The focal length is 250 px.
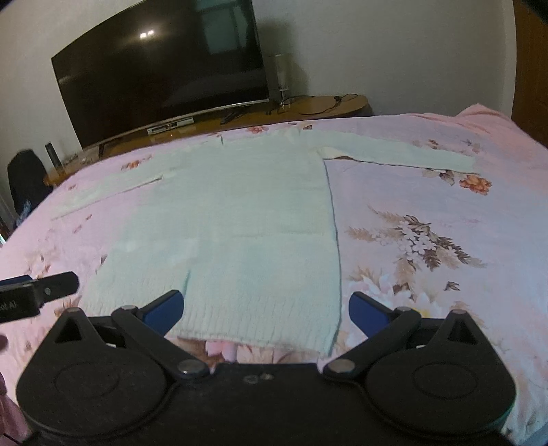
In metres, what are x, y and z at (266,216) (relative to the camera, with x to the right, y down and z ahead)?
(-0.003, -0.024, 0.372)

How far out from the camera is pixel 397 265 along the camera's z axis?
273 mm

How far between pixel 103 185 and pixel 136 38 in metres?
0.818

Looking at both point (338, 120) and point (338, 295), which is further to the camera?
point (338, 120)

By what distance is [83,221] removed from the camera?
46.6 cm

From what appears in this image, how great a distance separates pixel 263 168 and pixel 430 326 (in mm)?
448

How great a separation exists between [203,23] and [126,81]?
47.9cm

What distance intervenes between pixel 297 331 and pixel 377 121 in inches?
25.59

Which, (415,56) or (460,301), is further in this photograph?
(415,56)

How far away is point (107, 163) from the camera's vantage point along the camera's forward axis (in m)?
0.721

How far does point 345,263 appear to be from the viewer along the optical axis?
0.288 m

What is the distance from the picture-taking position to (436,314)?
215mm

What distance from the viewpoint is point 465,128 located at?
55.5 cm

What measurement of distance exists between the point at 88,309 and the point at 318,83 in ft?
4.498

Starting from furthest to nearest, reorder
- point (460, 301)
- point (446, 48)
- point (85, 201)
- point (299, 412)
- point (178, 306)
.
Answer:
point (446, 48), point (85, 201), point (460, 301), point (178, 306), point (299, 412)

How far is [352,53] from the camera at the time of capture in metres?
1.040

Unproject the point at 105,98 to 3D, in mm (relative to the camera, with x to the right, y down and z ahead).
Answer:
(-858, -704, 1001)

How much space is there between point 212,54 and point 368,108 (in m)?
0.871

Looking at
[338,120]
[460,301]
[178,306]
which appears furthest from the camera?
[338,120]

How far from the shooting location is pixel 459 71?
3.143ft

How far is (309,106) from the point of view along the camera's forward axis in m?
1.070

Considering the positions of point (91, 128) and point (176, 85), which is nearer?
point (176, 85)

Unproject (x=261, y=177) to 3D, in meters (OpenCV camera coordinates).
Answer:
(-0.014, -0.103, 0.466)
